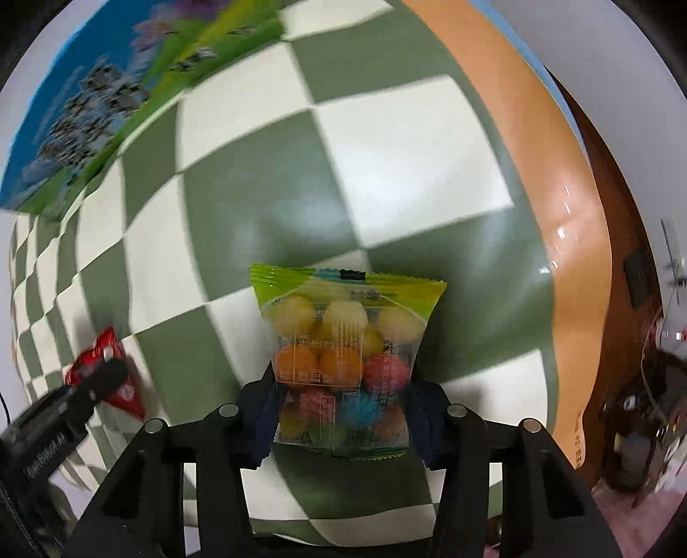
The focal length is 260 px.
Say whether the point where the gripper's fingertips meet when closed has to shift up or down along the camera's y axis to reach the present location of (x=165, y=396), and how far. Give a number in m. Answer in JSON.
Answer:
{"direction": "down", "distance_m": 0.031}

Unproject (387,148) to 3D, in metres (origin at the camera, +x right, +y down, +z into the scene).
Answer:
(0.020, -0.061, 0.100)

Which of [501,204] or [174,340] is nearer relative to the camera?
[501,204]

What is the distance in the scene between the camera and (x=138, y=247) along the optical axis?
133 mm

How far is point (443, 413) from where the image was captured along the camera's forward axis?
7.6 cm

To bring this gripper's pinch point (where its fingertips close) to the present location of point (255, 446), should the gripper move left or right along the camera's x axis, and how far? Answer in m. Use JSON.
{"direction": "left", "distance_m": 0.026}

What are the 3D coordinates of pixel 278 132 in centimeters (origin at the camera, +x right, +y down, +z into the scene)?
(-3.0, -7.6, 10.8)

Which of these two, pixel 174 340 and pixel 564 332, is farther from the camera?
pixel 174 340

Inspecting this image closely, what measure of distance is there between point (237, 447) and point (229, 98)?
17.1 cm

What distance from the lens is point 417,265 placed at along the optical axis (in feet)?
0.344

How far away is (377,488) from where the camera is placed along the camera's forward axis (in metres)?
0.117

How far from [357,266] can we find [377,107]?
7.6cm

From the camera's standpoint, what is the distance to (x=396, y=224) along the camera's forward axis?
104 millimetres

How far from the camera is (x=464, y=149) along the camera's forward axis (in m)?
0.095

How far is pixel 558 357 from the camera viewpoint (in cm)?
9.6

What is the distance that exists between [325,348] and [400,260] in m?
0.046

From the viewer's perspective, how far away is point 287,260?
11.1 centimetres

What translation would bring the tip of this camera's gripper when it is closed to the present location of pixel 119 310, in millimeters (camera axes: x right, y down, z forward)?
(-159, -23, 11)

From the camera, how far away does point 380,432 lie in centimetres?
9.4

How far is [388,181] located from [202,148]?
10.5 cm

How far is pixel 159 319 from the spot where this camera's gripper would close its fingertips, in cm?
11.0

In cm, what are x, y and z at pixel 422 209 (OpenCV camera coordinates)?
(3.3, -3.4, 10.1)

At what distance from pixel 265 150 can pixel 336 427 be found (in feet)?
0.414

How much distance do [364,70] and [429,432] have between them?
16.0cm
